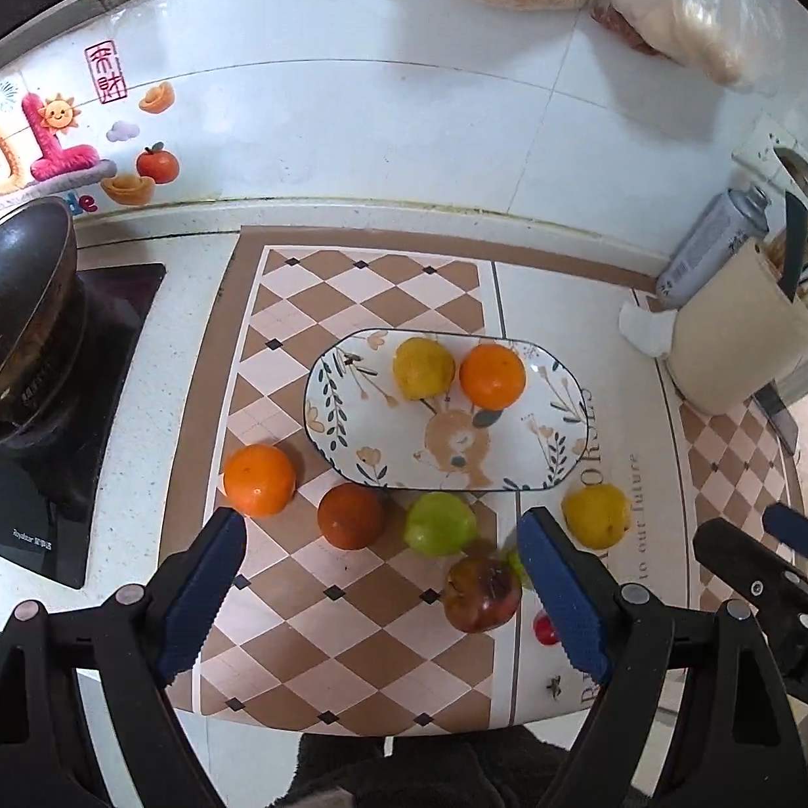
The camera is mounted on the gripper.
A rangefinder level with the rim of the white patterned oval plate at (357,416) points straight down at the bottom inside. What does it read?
Approx. 1.9 centimeters

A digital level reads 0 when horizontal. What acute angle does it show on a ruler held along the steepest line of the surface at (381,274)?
Approx. 0°

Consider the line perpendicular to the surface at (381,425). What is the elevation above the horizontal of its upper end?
Approx. 90°

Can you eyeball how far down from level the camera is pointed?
Approx. 66°

